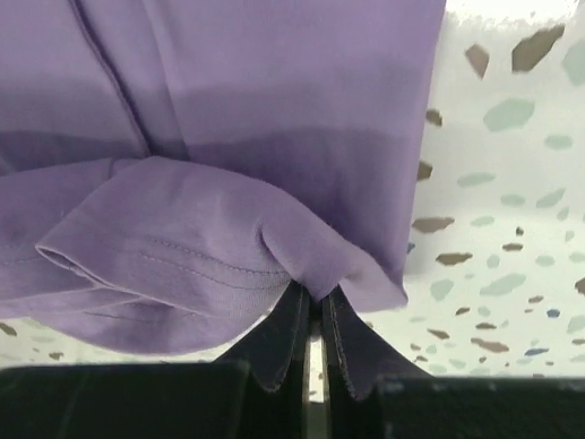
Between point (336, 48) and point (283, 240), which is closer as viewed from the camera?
point (283, 240)

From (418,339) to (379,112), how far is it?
192mm

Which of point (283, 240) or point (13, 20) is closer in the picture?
point (283, 240)

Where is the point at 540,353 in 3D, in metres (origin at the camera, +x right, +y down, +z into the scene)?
(0.177, 0.096, 0.303)

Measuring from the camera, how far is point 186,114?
193mm

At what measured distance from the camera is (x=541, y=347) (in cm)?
29.8

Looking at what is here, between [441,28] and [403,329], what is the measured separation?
0.673 ft

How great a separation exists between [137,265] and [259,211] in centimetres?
4.5

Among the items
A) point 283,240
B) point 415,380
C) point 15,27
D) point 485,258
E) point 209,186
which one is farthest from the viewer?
point 485,258

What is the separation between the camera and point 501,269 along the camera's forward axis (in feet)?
0.81

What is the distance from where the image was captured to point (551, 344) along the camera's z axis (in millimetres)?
293

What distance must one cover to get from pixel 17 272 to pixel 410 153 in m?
0.16

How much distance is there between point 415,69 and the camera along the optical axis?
163mm

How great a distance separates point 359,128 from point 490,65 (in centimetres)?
5.5

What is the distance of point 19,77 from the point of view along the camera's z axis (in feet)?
0.63

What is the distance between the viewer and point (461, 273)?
9.90 inches

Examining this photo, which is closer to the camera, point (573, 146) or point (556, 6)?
point (556, 6)

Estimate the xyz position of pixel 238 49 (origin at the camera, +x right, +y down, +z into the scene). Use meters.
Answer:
(-0.020, -0.065, 0.172)

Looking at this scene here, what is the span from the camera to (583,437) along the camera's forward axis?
2.9 centimetres

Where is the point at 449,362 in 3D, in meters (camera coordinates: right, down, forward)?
(0.119, 0.108, 0.326)

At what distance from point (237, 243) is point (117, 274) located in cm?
4.1

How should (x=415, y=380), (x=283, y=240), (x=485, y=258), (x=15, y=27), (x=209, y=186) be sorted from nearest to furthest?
(x=415, y=380) < (x=283, y=240) < (x=209, y=186) < (x=15, y=27) < (x=485, y=258)

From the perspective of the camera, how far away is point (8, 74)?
7.55 inches
